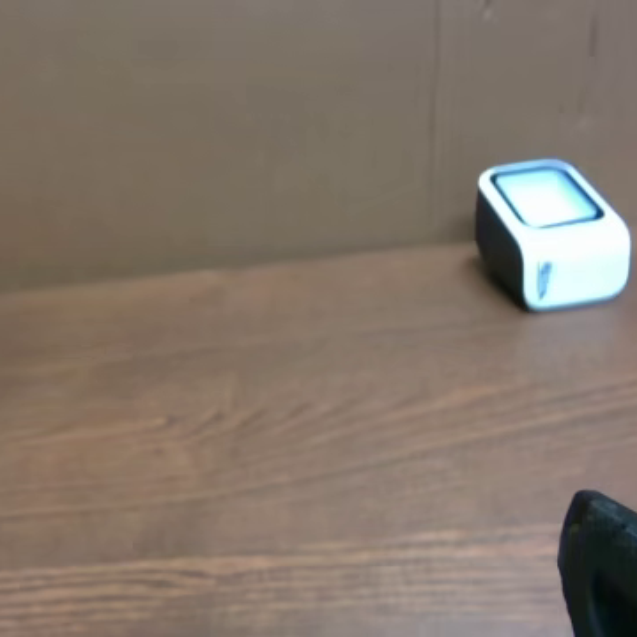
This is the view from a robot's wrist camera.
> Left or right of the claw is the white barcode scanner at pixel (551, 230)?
Right
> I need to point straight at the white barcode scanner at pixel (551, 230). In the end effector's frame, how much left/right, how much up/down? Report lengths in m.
Right 0.241 m, down 0.065 m
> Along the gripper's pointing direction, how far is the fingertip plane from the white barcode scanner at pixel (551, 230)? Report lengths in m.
Approximately 0.371 m
